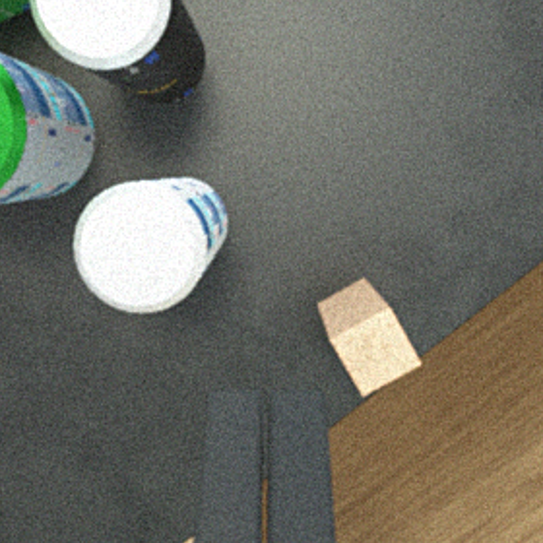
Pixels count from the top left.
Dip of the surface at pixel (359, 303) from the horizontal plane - 90°
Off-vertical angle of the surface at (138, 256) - 90°
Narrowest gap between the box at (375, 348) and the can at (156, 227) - 0.071 meters
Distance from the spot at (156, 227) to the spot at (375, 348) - 0.127 meters
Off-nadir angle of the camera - 10°
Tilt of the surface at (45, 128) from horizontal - 90°
